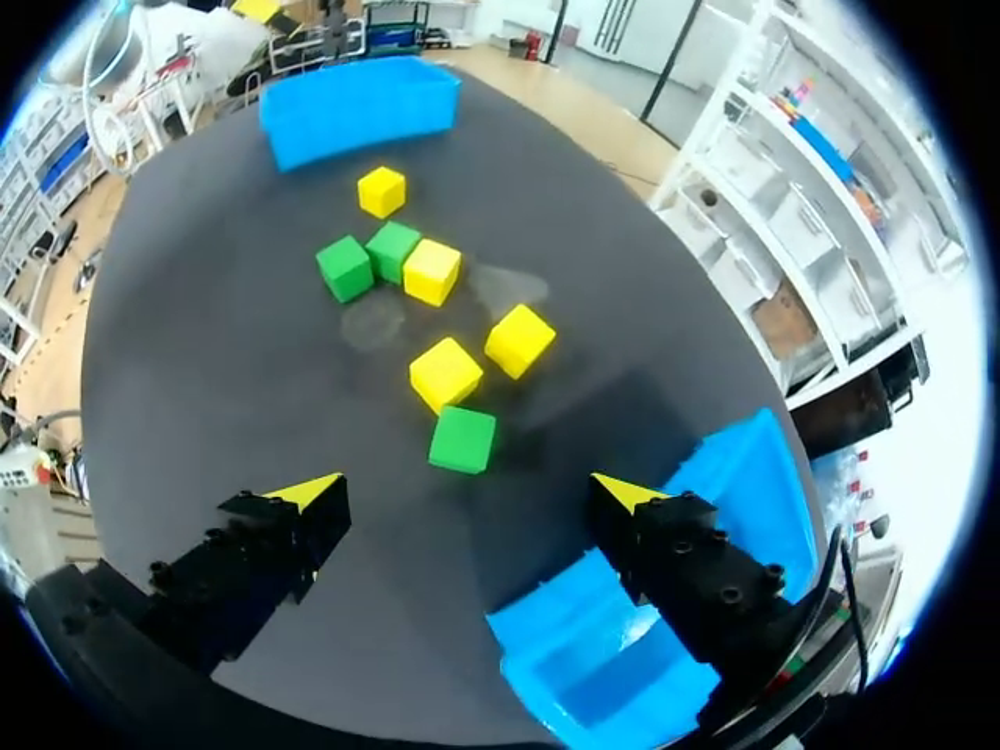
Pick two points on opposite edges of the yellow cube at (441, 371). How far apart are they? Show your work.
Physical span ≈ 3.2 cm
Edges: (427, 352), (462, 398)
Span in the image = √((462 - 427)² + (398 - 352)²) = 58 px
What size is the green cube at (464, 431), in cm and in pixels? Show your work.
Physical span ≈ 3.3 cm
Edges: (455, 471), (469, 410)
Span in the image = √((469 - 455)² + (471 - 410)²) = 63 px
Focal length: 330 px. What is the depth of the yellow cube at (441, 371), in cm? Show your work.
Distance = focal length × physical span / span in the image = 330 × 3.2 / 58 = 18.2 cm
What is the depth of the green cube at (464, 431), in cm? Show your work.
Distance = focal length × physical span / span in the image = 330 × 3.3 / 63 = 17.3 cm
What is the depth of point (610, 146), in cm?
170.1
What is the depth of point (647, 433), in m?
0.215
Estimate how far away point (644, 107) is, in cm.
208.2
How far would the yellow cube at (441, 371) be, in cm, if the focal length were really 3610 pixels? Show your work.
Distance = focal length × physical span / span in the image = 3610 × 3.2 / 58 = 199.2 cm
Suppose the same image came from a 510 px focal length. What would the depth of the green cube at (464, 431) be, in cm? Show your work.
Distance = focal length × physical span / span in the image = 510 × 3.3 / 63 = 26.7 cm
